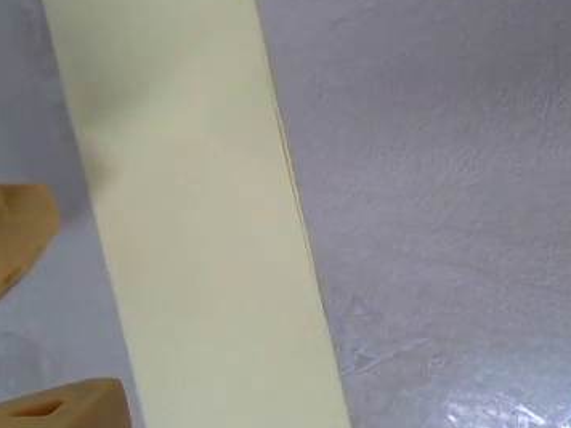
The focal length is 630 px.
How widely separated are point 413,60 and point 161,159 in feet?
0.334

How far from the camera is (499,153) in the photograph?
0.427 feet

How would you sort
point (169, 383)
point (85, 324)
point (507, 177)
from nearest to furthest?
1. point (507, 177)
2. point (169, 383)
3. point (85, 324)

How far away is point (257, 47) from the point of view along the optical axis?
0.173 m

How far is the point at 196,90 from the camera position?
7.63 inches

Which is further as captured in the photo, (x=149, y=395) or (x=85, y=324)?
(x=85, y=324)

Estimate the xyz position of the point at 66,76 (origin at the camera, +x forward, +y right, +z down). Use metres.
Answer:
(0.244, -0.082, -0.052)

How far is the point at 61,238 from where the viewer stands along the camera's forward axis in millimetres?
270

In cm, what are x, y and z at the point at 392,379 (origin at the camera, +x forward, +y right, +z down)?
(16.3, 2.8, 4.2)

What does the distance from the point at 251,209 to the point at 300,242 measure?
0.021 meters

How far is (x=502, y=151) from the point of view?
130 millimetres

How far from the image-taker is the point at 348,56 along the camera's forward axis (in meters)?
0.153

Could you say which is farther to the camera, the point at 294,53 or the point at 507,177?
the point at 294,53

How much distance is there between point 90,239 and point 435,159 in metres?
0.159

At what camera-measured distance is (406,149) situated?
0.146 m

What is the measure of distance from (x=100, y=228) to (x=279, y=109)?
10.7 centimetres

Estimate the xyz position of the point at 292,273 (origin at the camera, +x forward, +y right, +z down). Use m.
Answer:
(0.181, 0.002, 0.017)

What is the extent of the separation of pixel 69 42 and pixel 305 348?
14.3 centimetres

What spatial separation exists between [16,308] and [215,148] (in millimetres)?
172

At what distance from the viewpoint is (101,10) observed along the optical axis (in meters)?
0.220

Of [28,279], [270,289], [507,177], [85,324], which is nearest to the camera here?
[507,177]

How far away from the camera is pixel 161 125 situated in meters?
0.209

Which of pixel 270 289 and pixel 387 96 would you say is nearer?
pixel 387 96
